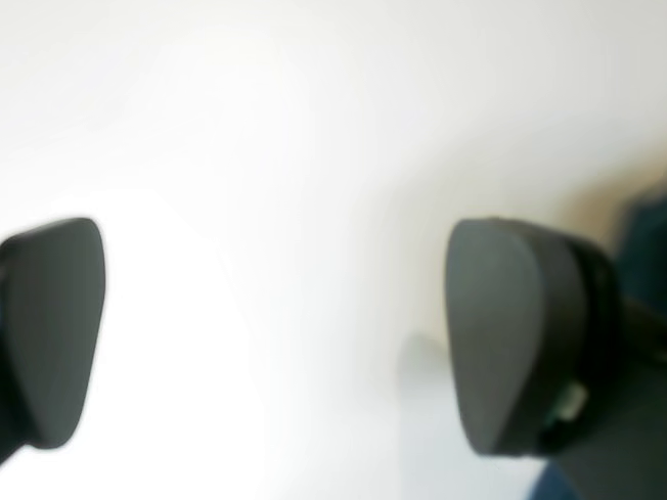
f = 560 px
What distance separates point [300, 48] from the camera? About 255 millimeters.
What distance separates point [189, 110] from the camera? About 253 millimeters.
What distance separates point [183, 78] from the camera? About 256 millimeters.
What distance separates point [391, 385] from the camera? About 228 millimeters.
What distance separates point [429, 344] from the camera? About 229 millimeters.
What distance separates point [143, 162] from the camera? About 247 millimeters.
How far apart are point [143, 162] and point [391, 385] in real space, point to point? About 146 millimeters.
